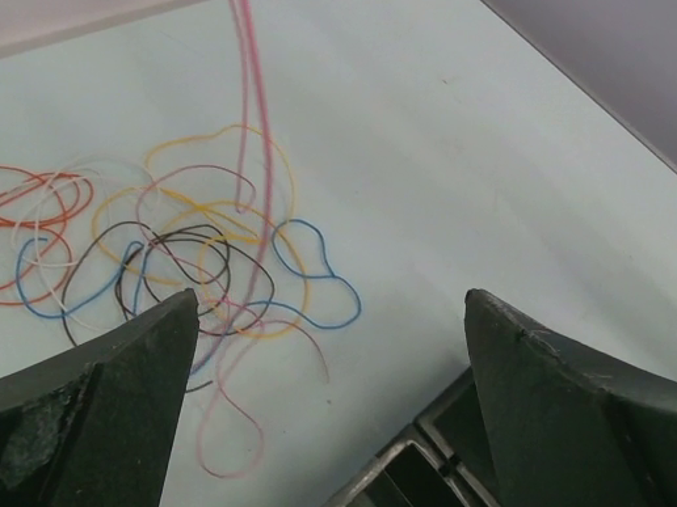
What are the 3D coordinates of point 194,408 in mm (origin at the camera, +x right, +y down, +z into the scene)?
(-106, 114, 378)

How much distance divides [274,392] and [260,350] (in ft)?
0.115

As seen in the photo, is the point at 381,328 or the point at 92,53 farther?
the point at 92,53

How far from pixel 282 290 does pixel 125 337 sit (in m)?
0.331

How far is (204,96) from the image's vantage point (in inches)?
20.56

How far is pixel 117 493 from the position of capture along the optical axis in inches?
3.77

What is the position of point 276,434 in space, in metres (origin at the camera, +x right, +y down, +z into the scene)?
(-0.046, 0.134, 0.381)

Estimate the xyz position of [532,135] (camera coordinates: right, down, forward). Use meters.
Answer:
(0.230, -0.140, 0.605)

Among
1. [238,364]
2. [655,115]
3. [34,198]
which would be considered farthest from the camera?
[655,115]

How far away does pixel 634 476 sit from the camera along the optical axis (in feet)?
0.221

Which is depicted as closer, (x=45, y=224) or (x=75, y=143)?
(x=45, y=224)

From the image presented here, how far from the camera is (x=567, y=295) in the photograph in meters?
0.501

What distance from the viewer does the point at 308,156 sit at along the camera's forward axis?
1.688ft

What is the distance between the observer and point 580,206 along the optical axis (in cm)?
56.4

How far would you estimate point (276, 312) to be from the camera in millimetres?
427

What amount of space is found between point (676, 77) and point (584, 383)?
0.731 meters

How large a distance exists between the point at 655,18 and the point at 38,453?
78.6 cm

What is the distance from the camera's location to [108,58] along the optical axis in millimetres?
520

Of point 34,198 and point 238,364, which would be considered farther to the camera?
point 34,198

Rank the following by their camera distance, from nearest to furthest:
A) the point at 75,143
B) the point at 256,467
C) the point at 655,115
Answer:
the point at 256,467
the point at 75,143
the point at 655,115

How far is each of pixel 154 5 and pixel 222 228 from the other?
0.312 metres

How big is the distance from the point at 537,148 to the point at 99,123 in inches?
18.62

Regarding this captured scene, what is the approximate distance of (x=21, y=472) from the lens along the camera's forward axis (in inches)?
2.62
